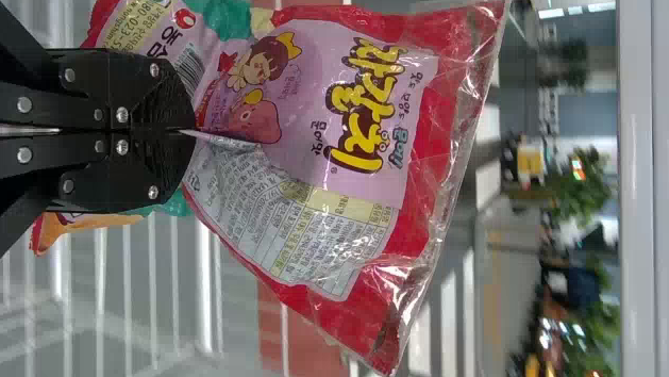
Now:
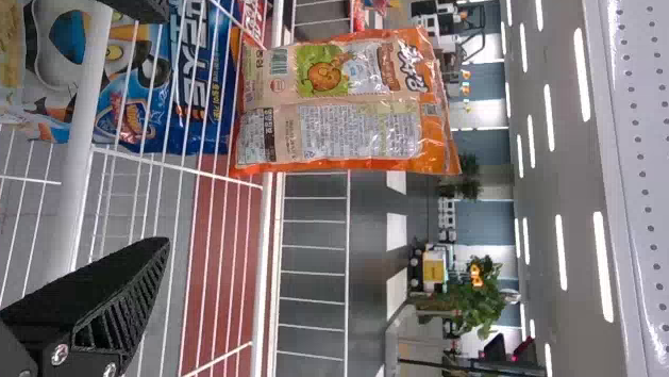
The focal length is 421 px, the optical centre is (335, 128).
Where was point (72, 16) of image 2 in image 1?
out of view
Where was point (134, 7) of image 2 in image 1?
moved
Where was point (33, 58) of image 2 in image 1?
out of view
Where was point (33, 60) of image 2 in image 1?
out of view
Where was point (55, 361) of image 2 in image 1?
on the gripper
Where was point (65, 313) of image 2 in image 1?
on the gripper
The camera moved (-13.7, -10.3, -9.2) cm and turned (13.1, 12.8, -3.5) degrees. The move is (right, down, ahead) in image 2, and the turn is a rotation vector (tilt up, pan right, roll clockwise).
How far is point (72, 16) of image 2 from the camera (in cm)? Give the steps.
Same point in image 1: out of view, so can't triangulate
Depth by eye ≈ 42.4 cm
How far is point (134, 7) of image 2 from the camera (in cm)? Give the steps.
Same point in image 1: it moved, so can't triangulate
Depth by eye ≈ 14.9 cm
